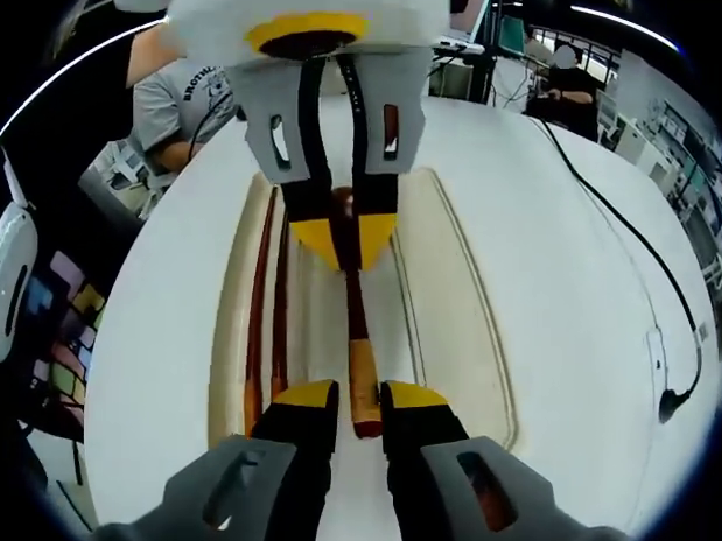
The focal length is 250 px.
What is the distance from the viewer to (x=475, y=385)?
11.7 cm

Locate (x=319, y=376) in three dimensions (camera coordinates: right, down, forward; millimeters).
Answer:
(-23, 58, 126)

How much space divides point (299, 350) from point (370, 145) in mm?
116

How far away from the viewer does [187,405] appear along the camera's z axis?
0.113 meters

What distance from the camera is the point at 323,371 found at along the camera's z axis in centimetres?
12.7

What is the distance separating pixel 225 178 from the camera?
0.238m

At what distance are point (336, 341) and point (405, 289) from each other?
0.053m

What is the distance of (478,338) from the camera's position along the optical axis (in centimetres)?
13.2

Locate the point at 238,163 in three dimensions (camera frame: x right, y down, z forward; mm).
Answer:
(-150, -131, 253)

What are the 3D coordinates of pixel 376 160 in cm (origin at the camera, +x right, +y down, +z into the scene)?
(0.7, -5.2, 10.7)

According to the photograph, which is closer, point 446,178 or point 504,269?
point 504,269

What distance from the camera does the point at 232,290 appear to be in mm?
157

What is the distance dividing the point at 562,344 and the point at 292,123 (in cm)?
20.8

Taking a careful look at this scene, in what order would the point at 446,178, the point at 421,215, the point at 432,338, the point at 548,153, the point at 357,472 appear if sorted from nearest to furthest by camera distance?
the point at 357,472 → the point at 432,338 → the point at 421,215 → the point at 446,178 → the point at 548,153

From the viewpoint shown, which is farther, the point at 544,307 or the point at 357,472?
the point at 544,307

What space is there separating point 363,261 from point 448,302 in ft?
0.194

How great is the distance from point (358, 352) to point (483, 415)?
8.1 cm

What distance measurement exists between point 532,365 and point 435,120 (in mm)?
322

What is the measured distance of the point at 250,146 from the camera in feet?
0.318

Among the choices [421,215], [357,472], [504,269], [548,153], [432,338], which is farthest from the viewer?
[548,153]

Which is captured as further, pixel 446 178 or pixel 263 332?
pixel 446 178

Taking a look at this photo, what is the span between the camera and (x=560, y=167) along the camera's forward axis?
0.775 feet

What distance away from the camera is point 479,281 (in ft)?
0.500
